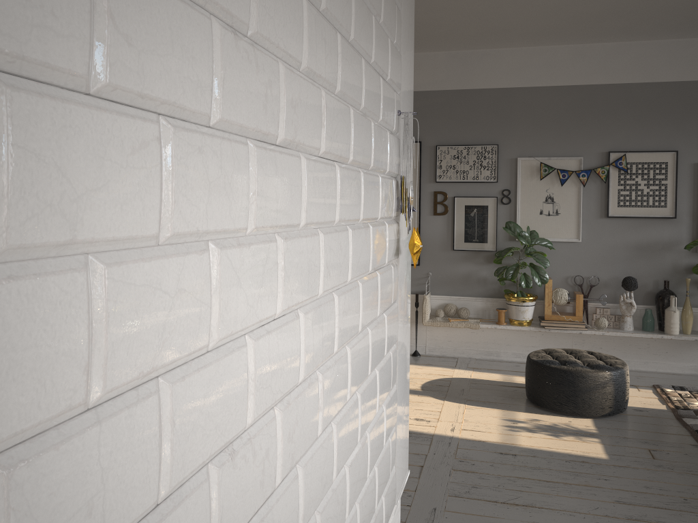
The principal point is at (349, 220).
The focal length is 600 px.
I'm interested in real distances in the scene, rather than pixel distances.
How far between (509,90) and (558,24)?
89cm

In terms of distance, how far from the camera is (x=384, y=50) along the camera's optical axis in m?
1.48

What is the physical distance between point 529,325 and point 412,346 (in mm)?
1181

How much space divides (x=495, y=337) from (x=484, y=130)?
2.01 m

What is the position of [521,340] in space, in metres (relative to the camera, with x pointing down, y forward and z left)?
(1.15, 5.79, -1.65)

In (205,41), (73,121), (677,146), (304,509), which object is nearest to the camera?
(73,121)

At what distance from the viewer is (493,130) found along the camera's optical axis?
5.81 m

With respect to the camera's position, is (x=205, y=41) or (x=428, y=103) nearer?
(x=205, y=41)

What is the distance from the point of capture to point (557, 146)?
5.67 m

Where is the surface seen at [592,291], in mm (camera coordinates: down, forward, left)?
(660, 5617, -2270)

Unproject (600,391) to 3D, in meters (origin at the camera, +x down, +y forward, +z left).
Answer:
(1.19, 4.19, -1.75)

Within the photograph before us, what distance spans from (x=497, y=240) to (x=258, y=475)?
5.30m

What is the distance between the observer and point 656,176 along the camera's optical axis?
544 centimetres

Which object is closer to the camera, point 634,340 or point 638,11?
point 638,11

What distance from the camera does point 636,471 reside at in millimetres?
3383

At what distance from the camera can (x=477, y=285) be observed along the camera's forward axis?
5885 millimetres

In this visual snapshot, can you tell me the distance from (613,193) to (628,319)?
3.77 ft

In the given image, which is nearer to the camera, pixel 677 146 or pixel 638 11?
pixel 638 11

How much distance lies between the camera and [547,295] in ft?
18.0

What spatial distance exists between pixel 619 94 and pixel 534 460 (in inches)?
139

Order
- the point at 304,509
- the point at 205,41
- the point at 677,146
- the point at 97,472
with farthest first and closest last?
the point at 677,146, the point at 304,509, the point at 205,41, the point at 97,472

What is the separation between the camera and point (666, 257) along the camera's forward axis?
215 inches

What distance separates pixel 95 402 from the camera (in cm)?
46
